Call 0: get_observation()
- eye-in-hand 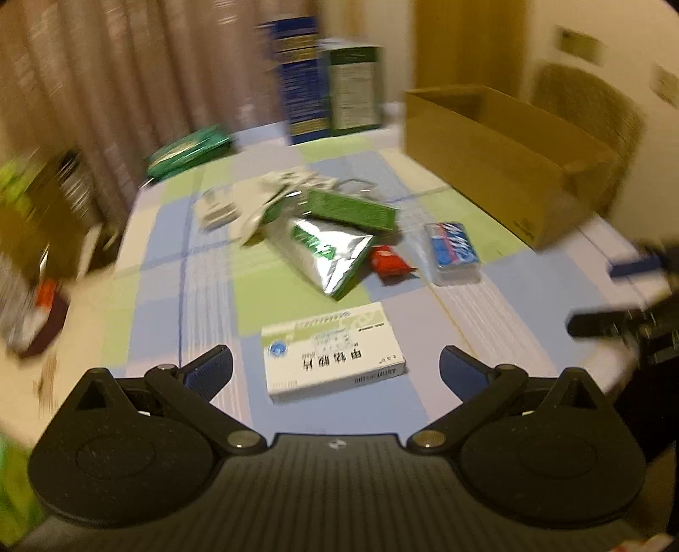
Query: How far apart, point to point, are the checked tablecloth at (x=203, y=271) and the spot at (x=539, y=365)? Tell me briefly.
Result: That's roughly 37.4 cm.
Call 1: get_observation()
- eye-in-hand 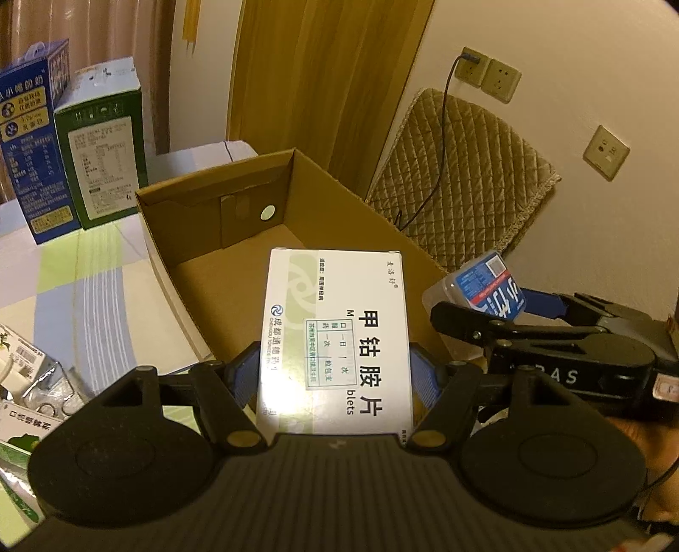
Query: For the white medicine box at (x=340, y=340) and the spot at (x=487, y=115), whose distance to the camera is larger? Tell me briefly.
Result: The more distant is the spot at (x=487, y=115).
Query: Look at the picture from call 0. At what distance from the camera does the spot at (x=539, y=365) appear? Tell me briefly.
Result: It's 24.1 cm away.
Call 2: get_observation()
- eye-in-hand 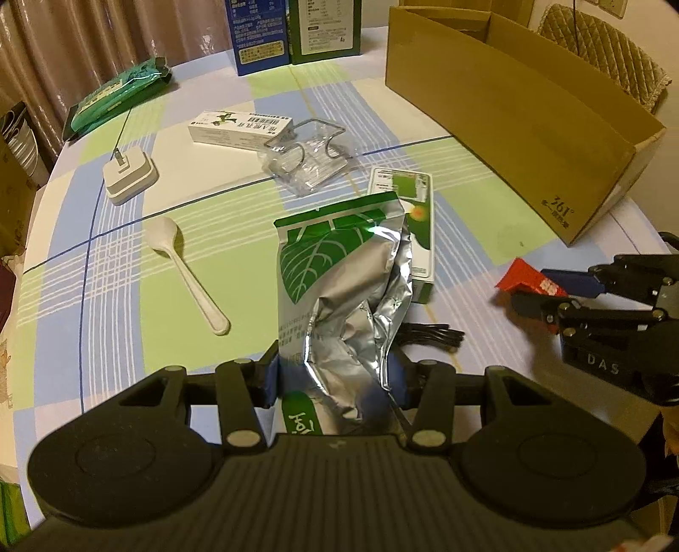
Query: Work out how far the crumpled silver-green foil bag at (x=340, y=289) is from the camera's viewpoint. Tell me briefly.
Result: It's roughly 11.9 cm from the lens.
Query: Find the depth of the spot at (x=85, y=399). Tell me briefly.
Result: Somewhere near 16.5 cm.
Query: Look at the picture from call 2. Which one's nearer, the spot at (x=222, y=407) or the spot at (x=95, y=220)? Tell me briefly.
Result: Should be the spot at (x=222, y=407).
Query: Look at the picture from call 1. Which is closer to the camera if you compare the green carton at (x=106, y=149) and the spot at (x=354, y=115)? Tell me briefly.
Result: The green carton at (x=106, y=149) is in front.
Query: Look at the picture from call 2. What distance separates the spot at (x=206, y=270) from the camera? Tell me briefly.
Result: It's 22.3 cm away.
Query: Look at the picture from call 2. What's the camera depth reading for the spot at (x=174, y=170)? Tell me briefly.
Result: 29.0 cm.
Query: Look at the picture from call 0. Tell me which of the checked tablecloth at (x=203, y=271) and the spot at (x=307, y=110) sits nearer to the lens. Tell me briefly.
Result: The checked tablecloth at (x=203, y=271), by the look of it.
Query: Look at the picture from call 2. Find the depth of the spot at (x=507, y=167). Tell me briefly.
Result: About 26.2 cm.
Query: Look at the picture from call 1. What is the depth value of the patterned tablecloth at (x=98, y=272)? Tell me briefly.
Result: Looks like 30.4 cm.
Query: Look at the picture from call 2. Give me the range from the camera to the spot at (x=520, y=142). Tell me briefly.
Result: Roughly 23.3 cm from the viewpoint.
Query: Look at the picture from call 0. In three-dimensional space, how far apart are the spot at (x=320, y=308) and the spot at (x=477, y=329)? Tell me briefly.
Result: Around 15.3 cm.
